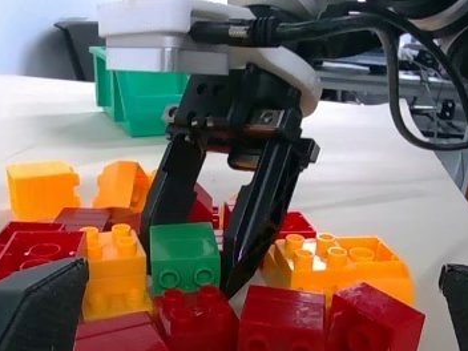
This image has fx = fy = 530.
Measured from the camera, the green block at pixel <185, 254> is 21 cm away.
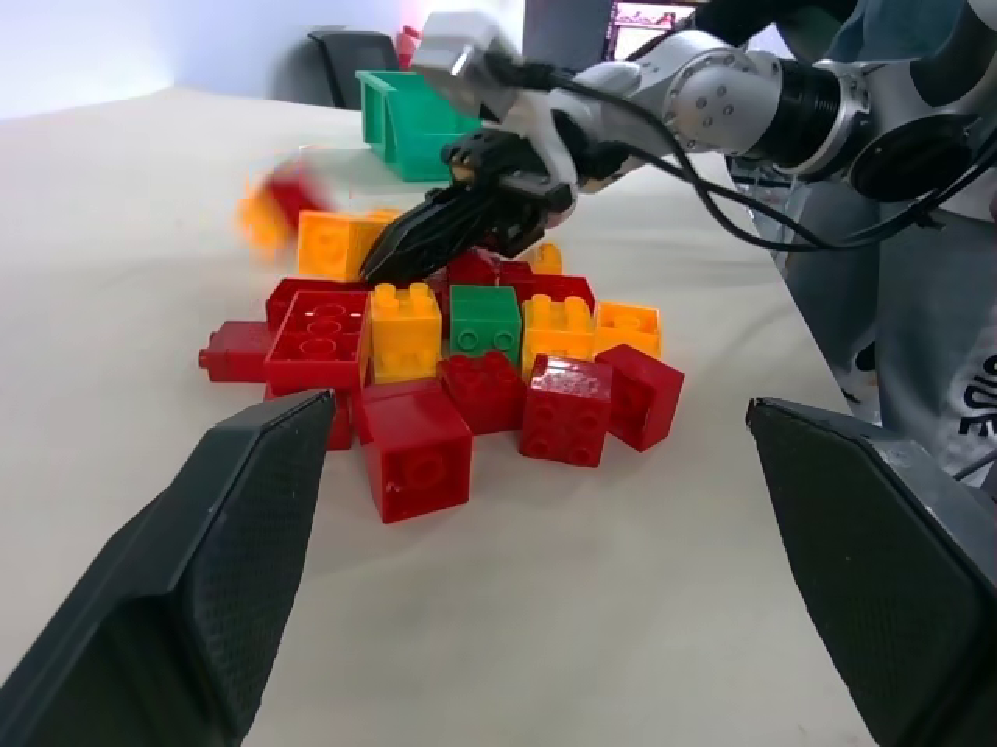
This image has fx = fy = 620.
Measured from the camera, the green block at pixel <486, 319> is 25 cm away.
